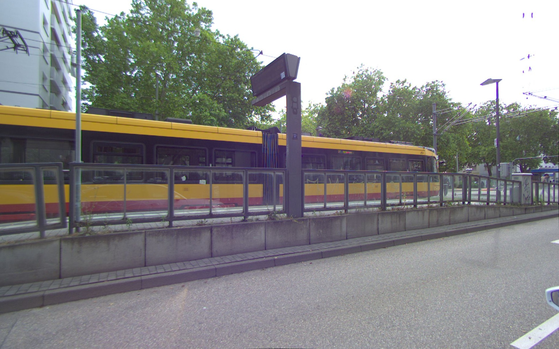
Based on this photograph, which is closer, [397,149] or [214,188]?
[214,188]

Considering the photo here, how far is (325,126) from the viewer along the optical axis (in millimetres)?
52431

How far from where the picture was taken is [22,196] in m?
7.97

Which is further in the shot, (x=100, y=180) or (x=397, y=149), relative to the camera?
(x=397, y=149)

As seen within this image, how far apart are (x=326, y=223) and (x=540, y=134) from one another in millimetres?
85444

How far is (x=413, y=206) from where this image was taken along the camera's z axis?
7.58 meters

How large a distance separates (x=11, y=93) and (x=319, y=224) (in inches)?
1272

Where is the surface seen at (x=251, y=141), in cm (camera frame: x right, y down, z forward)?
(-125, -136, 1166)

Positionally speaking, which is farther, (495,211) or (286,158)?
(495,211)

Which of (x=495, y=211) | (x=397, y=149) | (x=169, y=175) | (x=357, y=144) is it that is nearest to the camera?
(x=169, y=175)

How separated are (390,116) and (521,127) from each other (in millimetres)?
43425

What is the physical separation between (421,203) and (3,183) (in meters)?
11.6

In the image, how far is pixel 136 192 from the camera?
371 inches

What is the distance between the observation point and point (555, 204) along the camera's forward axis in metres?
12.6

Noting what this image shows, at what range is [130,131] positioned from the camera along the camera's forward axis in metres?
9.40

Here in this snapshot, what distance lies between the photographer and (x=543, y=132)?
71.9 m

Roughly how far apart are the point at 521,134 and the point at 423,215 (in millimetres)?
82326

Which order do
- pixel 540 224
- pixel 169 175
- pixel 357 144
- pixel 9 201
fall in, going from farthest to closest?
pixel 357 144, pixel 540 224, pixel 9 201, pixel 169 175

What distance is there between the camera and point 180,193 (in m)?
10.1

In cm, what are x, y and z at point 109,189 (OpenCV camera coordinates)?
(-542, 38, 904)

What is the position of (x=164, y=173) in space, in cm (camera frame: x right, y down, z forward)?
(-181, -5, 444)

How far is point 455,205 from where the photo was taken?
8564 mm

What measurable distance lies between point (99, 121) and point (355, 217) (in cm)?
817
